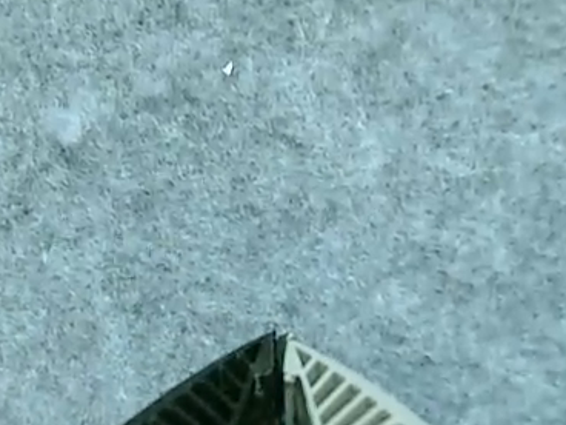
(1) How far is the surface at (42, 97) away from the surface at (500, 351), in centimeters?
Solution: Roughly 10.7 centimeters in a straight line.
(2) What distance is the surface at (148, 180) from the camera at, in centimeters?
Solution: It's 14.1 centimeters away.
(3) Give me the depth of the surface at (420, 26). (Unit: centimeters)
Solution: Maybe 12.1 centimeters.
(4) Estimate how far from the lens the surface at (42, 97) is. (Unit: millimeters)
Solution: It's 153 millimeters away.
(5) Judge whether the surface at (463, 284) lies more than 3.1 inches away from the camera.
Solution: yes
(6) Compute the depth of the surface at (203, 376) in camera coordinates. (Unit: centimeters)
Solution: Close to 11.2 centimeters.
